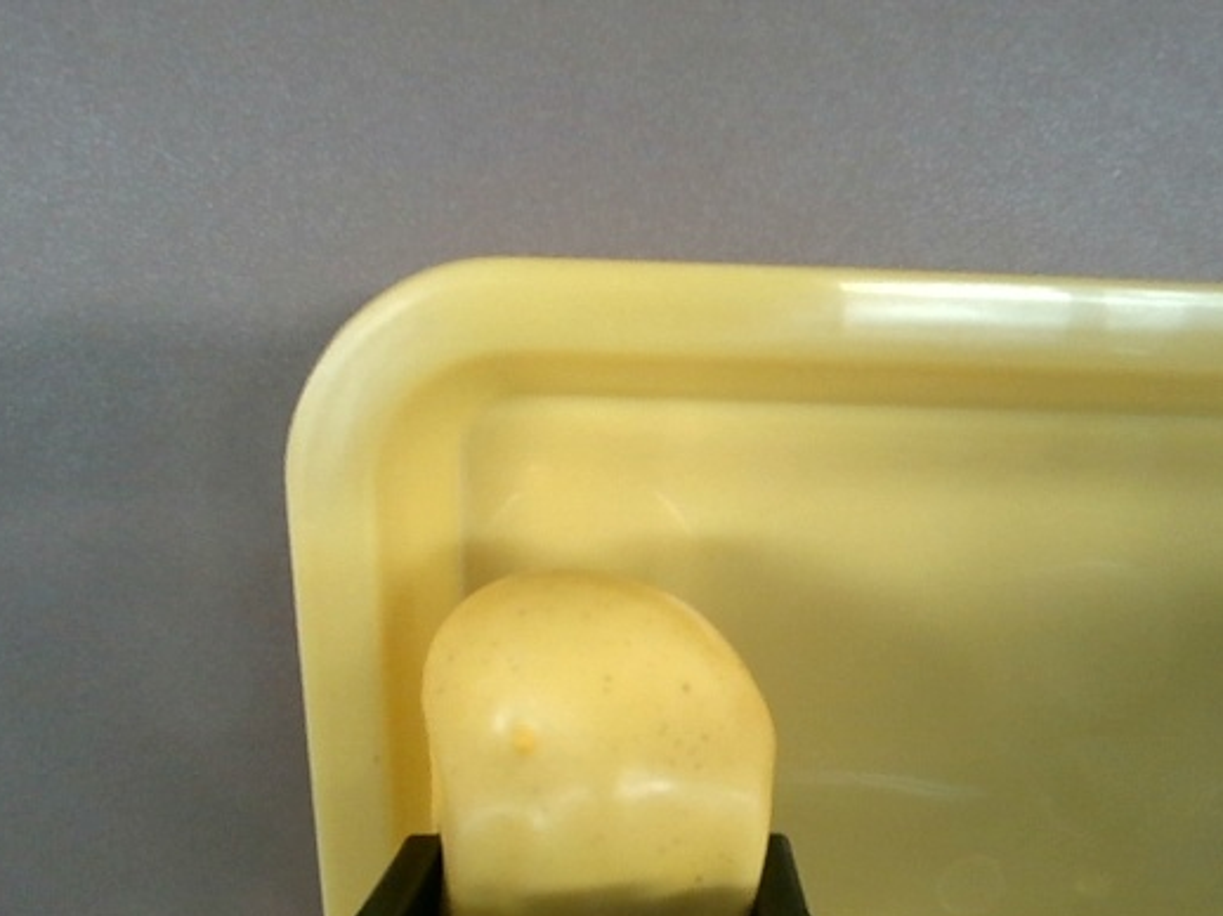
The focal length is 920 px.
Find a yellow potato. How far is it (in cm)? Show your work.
Pixel: (596, 725)
Opposite edges: (445, 847), (768, 824)
Apparent size = √((768 - 445)² + (847 - 824)²) = 324 px
Actual size ≈ 4.8 cm
Distance from the camera = focal length · actual size / apparent size = 920 · 4.8 / 324 = 13.6 cm
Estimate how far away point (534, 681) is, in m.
0.132
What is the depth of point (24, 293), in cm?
16.5
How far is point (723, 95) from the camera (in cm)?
16.0
